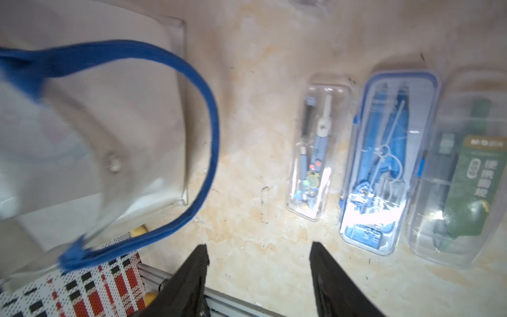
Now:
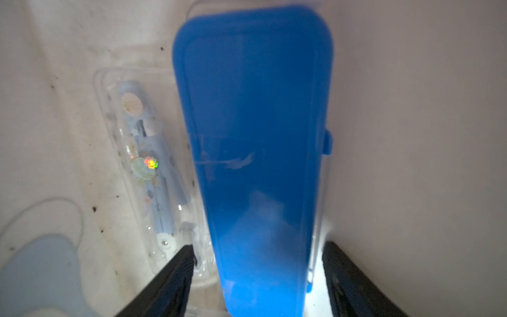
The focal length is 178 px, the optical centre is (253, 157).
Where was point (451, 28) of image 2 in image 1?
[218, 54]
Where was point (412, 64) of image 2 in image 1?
[214, 61]
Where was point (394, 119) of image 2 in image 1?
[212, 75]
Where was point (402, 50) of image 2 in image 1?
[213, 57]
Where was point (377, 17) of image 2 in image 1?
[209, 48]
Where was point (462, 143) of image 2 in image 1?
[222, 82]
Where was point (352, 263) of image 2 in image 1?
on the gripper
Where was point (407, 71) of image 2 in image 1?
[214, 63]
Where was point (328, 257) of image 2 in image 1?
on the gripper
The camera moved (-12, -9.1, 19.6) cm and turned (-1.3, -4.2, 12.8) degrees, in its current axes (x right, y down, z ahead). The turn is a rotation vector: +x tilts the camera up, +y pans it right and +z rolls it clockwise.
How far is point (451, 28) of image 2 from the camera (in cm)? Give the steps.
Same point in image 1: (218, 54)
Lens distortion: small, but non-square pixels can throw off triangulation
Depth ≈ 5.4 cm
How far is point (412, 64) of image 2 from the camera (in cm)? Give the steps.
Same point in image 1: (214, 61)
Lens distortion: small, but non-square pixels can throw off triangulation
Depth ≈ 6.1 cm
